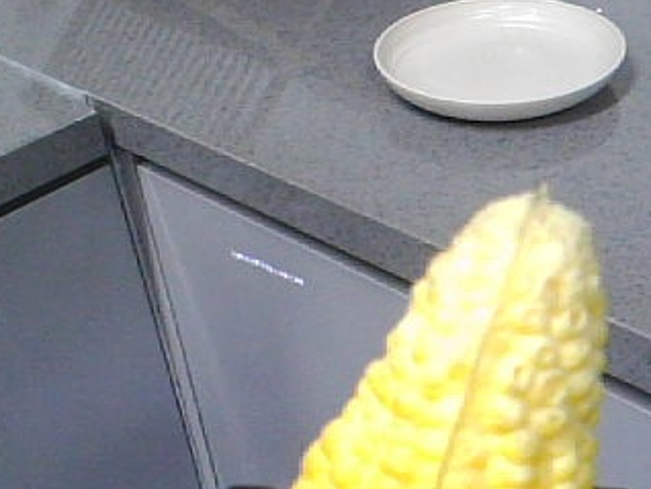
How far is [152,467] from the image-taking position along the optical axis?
3.474ft

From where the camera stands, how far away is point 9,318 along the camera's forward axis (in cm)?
86.2

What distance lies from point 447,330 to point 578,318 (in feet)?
0.04

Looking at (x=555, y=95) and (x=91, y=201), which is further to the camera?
(x=91, y=201)

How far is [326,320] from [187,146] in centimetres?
17.2

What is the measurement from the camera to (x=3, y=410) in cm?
88.7

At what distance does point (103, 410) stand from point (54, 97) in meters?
0.30

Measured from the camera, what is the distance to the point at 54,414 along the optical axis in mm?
932

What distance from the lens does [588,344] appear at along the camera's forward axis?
0.10m

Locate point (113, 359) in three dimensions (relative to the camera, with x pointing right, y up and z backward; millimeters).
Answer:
(-196, -107, -965)

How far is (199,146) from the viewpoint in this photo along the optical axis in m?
0.79

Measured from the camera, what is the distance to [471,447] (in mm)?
96

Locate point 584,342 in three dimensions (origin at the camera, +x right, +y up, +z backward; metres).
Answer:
(0.026, -0.010, -0.099)

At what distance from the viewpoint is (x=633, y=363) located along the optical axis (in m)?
0.56

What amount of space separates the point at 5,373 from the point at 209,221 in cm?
21.7

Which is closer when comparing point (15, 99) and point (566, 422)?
point (566, 422)

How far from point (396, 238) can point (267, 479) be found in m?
0.41

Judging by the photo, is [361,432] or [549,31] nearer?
[361,432]

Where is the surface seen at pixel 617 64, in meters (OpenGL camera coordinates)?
(0.222, 0.138, -0.760)

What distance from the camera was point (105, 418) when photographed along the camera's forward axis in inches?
38.70

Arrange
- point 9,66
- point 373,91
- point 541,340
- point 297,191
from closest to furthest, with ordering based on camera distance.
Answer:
point 541,340 → point 297,191 → point 373,91 → point 9,66

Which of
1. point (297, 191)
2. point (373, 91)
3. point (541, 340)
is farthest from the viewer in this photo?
point (373, 91)
